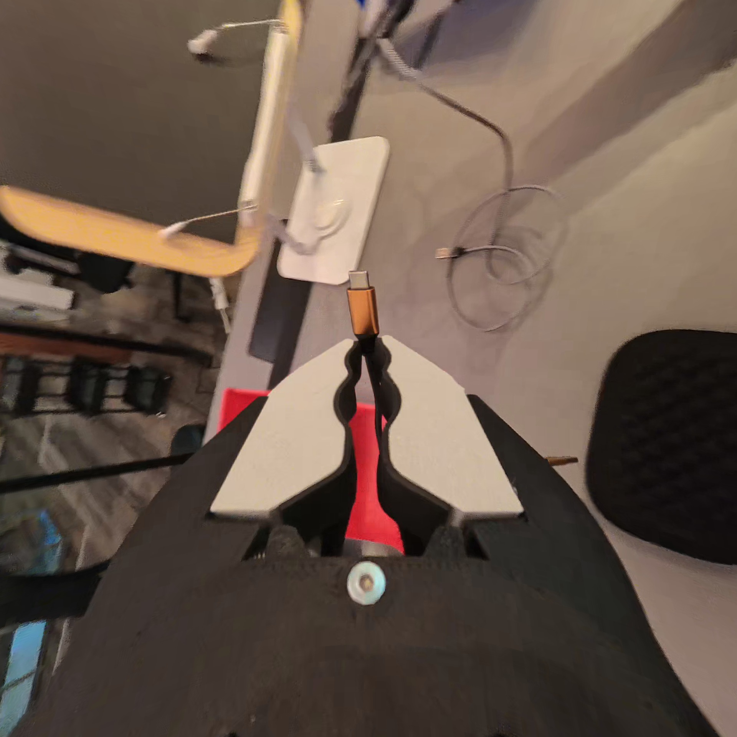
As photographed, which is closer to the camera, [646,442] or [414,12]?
[646,442]

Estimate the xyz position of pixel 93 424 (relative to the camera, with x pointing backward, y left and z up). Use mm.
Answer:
(-2583, 2294, -467)

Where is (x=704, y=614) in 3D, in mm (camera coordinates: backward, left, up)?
(-253, -275, -202)

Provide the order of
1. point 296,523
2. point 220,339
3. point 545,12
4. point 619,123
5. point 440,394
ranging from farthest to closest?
point 220,339
point 545,12
point 619,123
point 440,394
point 296,523

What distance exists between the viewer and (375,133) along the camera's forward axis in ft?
1.546

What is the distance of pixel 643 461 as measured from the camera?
10.61 inches

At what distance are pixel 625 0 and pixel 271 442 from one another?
0.553 m

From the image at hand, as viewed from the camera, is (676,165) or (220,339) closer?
(676,165)

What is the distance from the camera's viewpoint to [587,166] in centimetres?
32.6

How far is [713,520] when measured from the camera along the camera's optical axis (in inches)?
9.61

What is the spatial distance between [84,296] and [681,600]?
408.8 centimetres

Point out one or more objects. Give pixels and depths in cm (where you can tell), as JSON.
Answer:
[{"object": "grey desk", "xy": [638, 207], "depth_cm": 30.1}, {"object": "red plastic bin", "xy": [361, 470]}]

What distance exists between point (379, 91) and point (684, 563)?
0.676m

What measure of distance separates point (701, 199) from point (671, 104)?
0.334ft

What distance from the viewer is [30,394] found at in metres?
1.479

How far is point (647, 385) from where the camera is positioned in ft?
0.893

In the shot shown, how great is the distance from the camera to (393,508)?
0.239 feet

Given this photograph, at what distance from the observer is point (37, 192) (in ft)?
0.973
